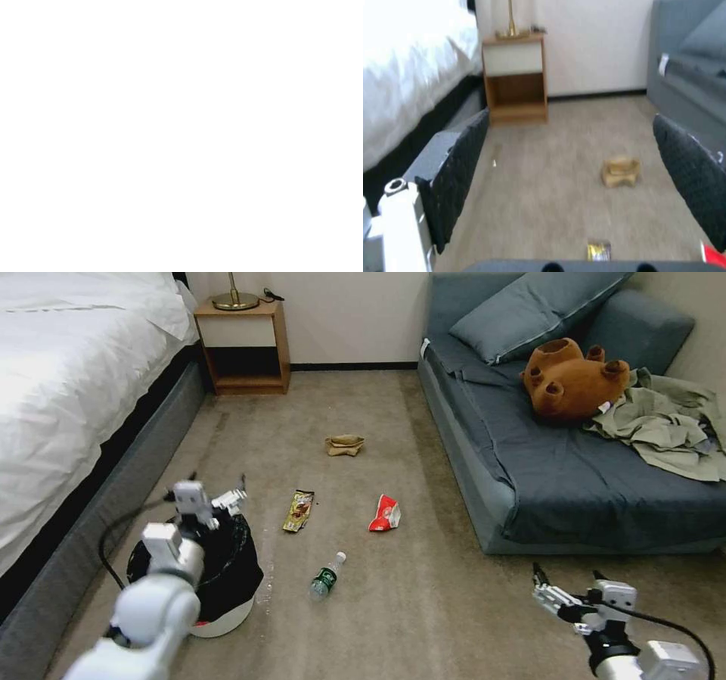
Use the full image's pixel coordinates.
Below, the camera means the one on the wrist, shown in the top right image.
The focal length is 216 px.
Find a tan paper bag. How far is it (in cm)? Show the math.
Pixel: (620, 172)
Edges: (600, 172), (639, 170)
Apparent size = √((639 - 600)² + (172 - 170)²) = 39 px
True size ≈ 17.4 cm
Distance from the camera = focal length · true size / apparent size = 216 · 17.4 / 39 = 96.4 cm
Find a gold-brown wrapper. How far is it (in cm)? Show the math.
Pixel: (599, 249)
Edges: (587, 250), (610, 250)
Apparent size = 610 - 587 = 23 px
True size ≈ 7.7 cm
Distance from the camera = focal length · true size / apparent size = 216 · 7.7 / 23 = 72.3 cm
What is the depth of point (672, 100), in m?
1.33
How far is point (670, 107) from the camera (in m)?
1.37
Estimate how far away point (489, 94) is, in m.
1.45
